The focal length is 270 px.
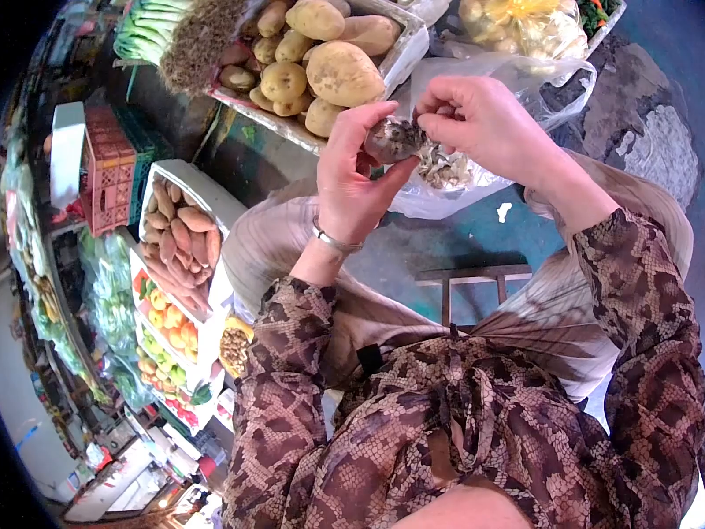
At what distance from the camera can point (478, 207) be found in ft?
2.040

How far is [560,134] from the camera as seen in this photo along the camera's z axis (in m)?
0.427

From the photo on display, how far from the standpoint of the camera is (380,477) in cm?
16.2

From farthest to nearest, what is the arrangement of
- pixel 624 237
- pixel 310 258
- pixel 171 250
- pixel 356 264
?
pixel 356 264, pixel 171 250, pixel 310 258, pixel 624 237

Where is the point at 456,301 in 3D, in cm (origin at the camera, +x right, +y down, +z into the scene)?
(28.4, 10.1, 70.3)

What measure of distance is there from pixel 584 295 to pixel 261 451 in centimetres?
37.9

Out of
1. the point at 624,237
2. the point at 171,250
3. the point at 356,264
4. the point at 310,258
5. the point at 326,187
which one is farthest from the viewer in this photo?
the point at 356,264

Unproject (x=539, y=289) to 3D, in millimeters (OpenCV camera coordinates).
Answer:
(243, 34, 291)

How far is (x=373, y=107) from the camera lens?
0.209 m

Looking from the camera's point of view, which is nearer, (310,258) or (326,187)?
(326,187)

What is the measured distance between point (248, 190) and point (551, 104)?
3.200 feet

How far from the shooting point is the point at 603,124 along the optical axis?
0.390m

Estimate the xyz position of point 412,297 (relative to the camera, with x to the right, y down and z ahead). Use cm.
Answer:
(17.2, 9.6, 76.0)

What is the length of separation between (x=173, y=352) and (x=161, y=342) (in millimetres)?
79

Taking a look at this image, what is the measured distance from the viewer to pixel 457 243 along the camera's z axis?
0.671m

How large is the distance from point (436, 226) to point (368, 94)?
0.425 meters

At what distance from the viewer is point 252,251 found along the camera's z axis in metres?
0.325

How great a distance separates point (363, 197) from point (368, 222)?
24 mm

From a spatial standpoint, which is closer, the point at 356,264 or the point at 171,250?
the point at 171,250

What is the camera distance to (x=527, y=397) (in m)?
0.175

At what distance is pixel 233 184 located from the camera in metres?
0.917

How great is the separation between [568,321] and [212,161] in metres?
1.190

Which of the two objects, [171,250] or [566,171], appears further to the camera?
[171,250]
